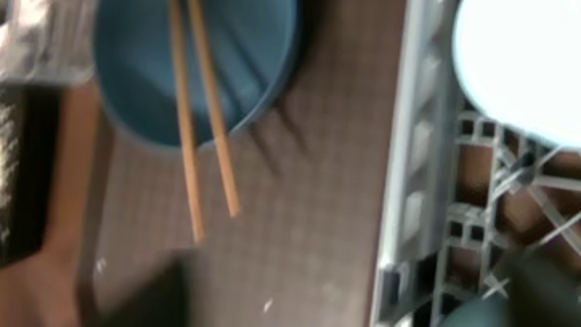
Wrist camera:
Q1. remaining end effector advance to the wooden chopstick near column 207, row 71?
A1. Something like 30.5 centimetres.

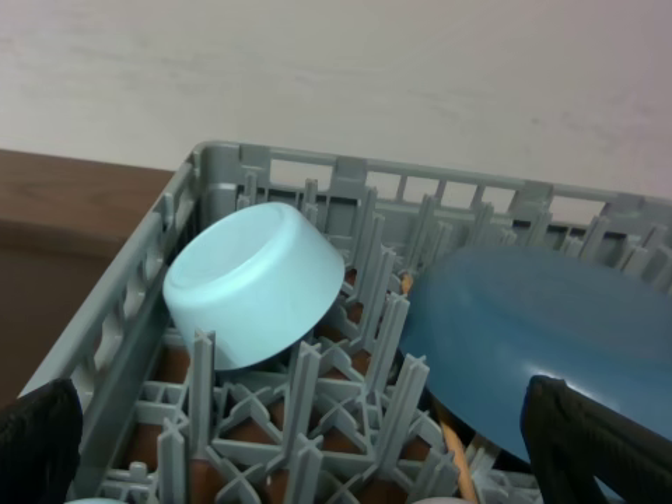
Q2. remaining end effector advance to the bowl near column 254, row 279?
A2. Something like 14.0 centimetres.

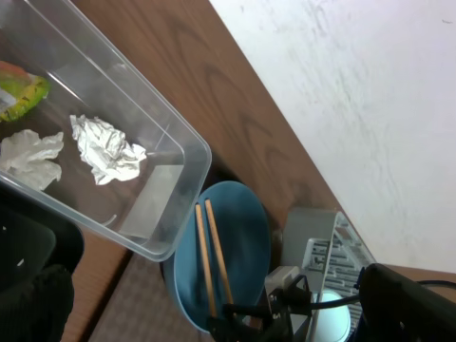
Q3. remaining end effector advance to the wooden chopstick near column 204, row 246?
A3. Something like 26.5 centimetres.

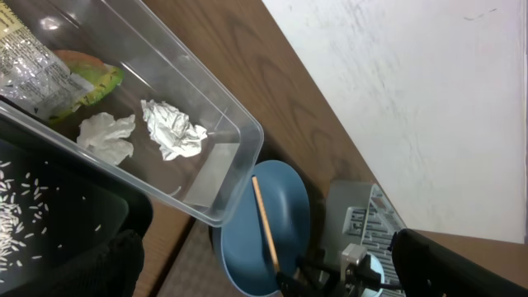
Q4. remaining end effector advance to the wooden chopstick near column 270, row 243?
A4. Something like 25.5 centimetres.

